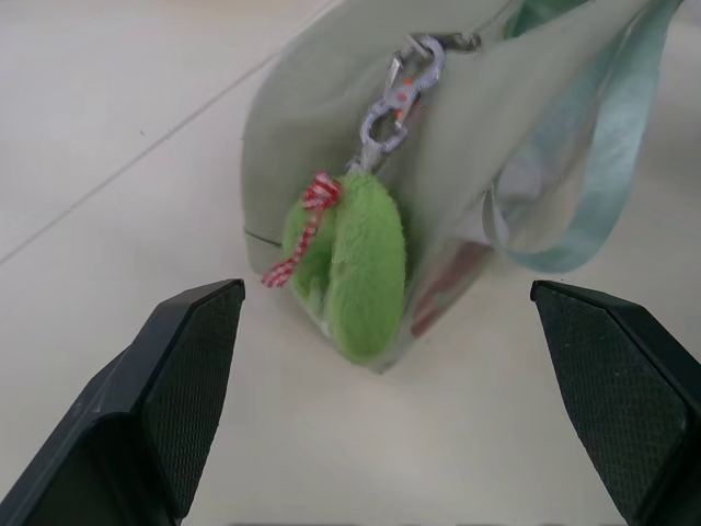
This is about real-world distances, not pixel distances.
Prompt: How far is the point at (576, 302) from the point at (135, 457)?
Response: That's roughly 8.2 cm.

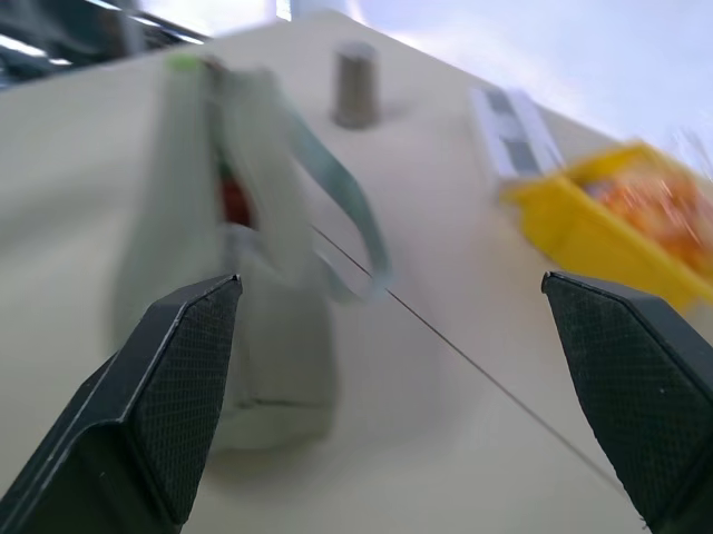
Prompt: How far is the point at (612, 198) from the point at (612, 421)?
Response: That's roughly 38.1 cm.

